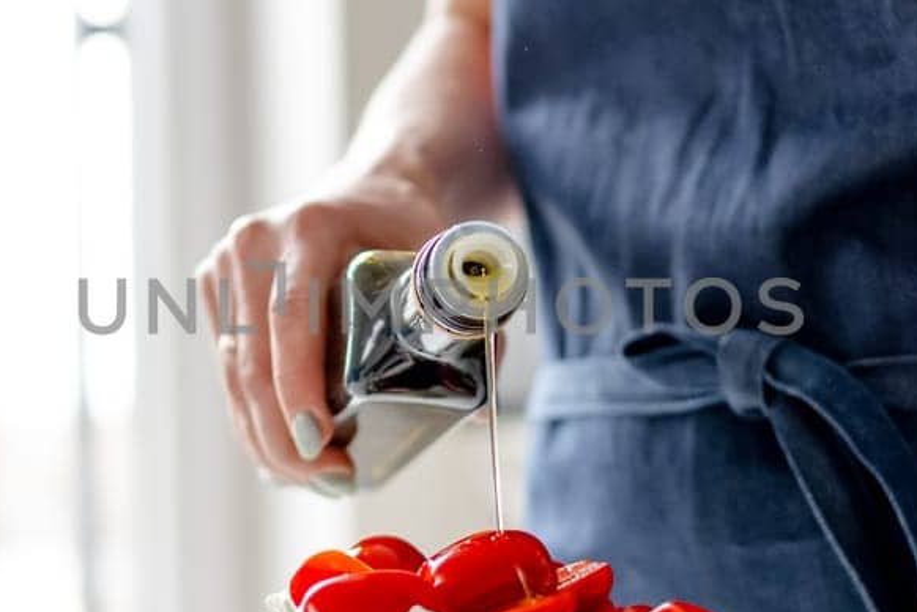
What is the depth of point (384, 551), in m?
0.696
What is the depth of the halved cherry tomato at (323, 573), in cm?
67.9
